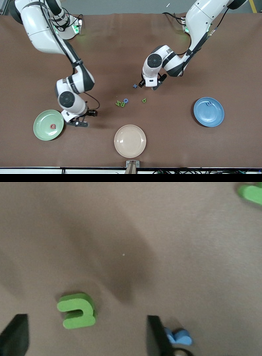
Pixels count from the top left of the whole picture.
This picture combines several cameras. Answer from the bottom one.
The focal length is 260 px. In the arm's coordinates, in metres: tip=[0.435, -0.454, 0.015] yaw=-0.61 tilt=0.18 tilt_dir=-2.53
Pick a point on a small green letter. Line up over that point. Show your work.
Small green letter: pixel (76, 311)
Going straight down, the gripper lands at: (89, 320)
Offset right in the image ≈ -0.010 m
Offset up in the image ≈ 0.003 m
Image right, in the arm's axes = (cos(yaw), sin(yaw)) = (cos(-0.61), sin(-0.61)) = (0.820, -0.573)
Image up, in the arm's axes = (-sin(yaw), cos(yaw)) = (0.573, 0.820)
Move = offset right · image right + offset up · image up = -0.010 · (0.820, -0.573) + 0.003 · (0.573, 0.820) = (-0.006, 0.008) m
Goal = tip + move = (0.435, -0.454) + (-0.006, 0.008) = (0.429, -0.446) m
Distance to move = √((-0.006)² + 0.008²) = 0.010 m
Lined up before moving (within 0.02 m)? 0.010 < 0.02, so yes
